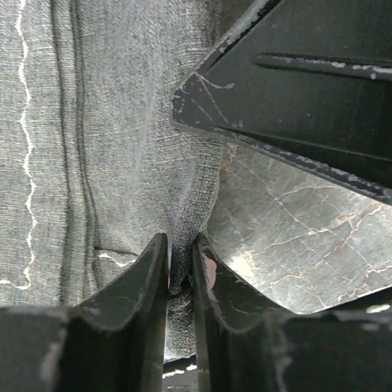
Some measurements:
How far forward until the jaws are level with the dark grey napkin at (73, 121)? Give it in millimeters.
60 millimeters

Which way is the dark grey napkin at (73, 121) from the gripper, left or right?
left

